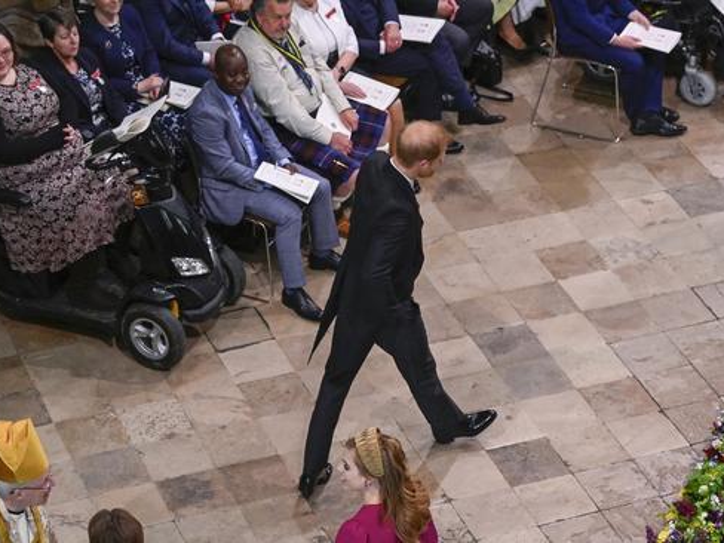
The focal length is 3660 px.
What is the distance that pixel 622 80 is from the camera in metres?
22.7

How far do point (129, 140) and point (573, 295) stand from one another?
306 centimetres

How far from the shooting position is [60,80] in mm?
18002

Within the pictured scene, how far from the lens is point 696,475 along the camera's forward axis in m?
16.7

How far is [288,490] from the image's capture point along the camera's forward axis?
16.8 meters

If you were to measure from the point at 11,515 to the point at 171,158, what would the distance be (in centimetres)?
521

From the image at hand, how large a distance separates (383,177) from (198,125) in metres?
3.14

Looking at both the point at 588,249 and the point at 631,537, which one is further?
the point at 588,249

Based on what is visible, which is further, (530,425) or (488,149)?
(488,149)

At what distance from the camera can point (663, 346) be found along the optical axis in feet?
62.3

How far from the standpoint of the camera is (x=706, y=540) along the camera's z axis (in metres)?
15.9

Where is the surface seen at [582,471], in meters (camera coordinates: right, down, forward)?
(1.04, 0.94, 17.25)

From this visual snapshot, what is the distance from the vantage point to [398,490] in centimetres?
1300

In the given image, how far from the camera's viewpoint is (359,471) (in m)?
13.1

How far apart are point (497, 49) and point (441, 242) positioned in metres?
3.48

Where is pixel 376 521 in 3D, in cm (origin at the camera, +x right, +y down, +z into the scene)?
(5, 89, 1309)

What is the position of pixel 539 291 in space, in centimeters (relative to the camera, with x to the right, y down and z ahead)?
(96, 11, 1971)

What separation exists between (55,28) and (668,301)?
3.87 m

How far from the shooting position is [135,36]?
19.6m

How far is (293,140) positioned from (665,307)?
2210mm
